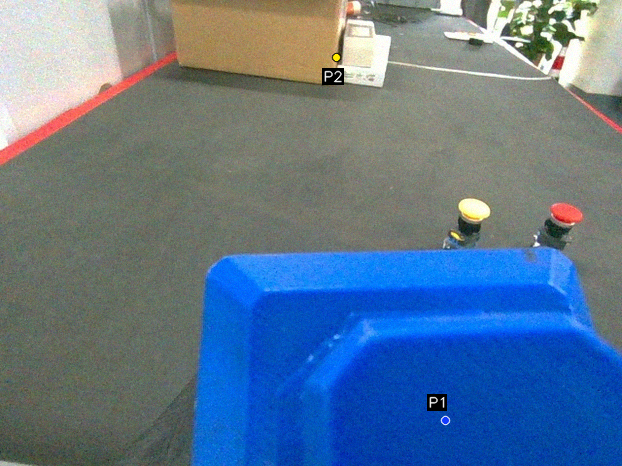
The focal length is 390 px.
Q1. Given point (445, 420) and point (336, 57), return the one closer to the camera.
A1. point (445, 420)

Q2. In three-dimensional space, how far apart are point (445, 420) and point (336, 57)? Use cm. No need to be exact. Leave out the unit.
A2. 119

